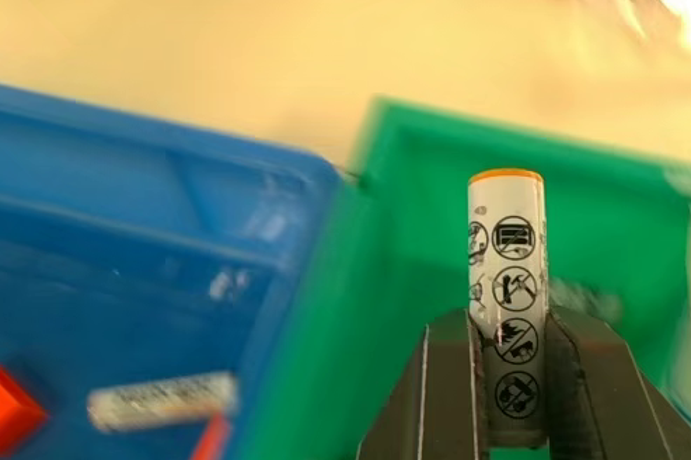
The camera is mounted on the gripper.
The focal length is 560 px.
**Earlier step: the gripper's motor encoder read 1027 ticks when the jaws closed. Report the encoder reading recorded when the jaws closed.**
The encoder read 1027 ticks when the jaws closed.

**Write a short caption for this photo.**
A gripper holds a white battery above a green bin, with a blue bin beside it.

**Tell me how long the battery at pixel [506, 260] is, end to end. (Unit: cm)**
4.4

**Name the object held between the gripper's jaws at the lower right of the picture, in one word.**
Battery

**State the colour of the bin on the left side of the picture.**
The bin on the left is blue.

